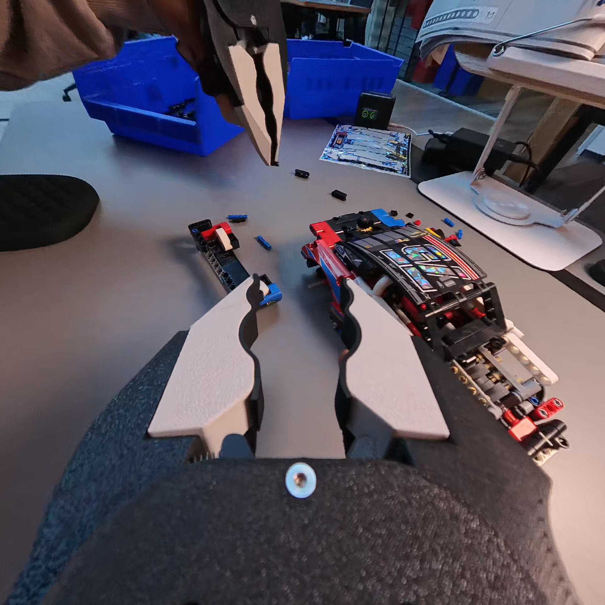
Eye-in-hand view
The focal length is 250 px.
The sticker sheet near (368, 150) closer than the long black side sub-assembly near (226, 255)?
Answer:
no
